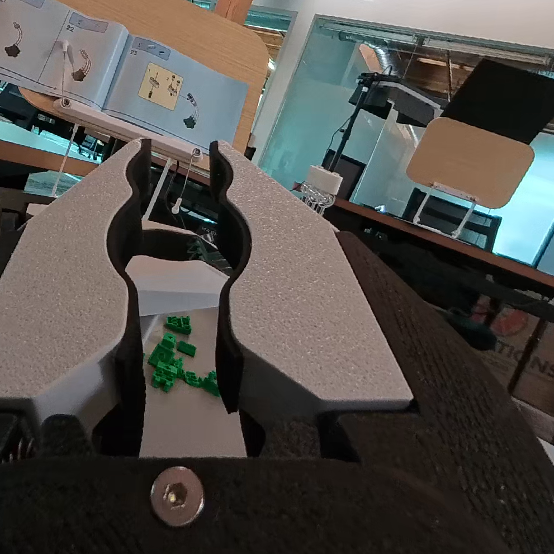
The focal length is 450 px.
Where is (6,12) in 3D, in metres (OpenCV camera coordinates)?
(-0.354, -0.347, 0.480)

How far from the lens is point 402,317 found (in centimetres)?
8.5

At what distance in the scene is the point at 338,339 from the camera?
0.261 ft

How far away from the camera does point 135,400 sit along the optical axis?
273 millimetres

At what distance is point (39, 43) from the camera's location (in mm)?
501

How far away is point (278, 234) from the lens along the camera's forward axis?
0.097 meters

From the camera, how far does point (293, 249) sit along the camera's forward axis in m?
0.094

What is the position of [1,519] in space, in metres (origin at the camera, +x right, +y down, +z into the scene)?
(-0.030, 0.026, 0.049)

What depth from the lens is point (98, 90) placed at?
53.3 centimetres

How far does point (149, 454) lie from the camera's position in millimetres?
270

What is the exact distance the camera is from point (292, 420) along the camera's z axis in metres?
0.068
